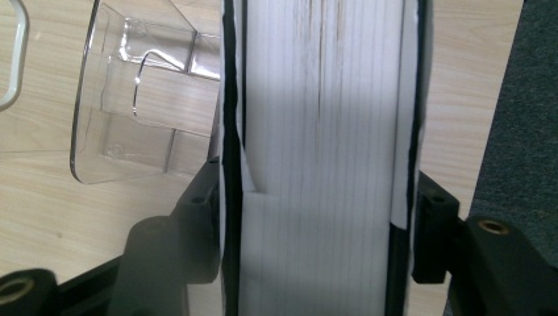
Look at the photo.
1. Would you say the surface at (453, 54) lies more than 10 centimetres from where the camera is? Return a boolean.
true
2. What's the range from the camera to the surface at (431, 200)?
7.4 centimetres
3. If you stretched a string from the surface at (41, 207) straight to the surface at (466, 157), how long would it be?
43.3 centimetres
